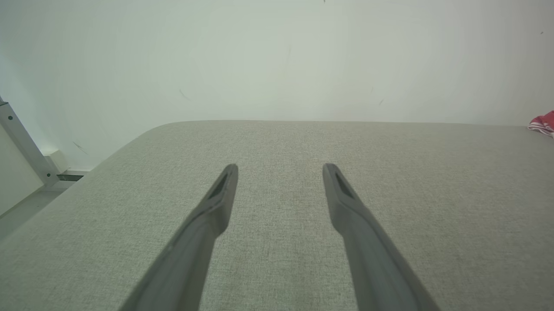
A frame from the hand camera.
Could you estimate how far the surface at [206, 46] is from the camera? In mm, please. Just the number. 604
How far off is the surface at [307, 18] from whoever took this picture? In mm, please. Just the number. 556
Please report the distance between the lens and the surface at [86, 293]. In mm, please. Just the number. 175
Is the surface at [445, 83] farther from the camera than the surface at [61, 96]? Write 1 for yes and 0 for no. 0
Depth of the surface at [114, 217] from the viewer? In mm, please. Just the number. 249
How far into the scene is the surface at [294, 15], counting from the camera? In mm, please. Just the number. 555
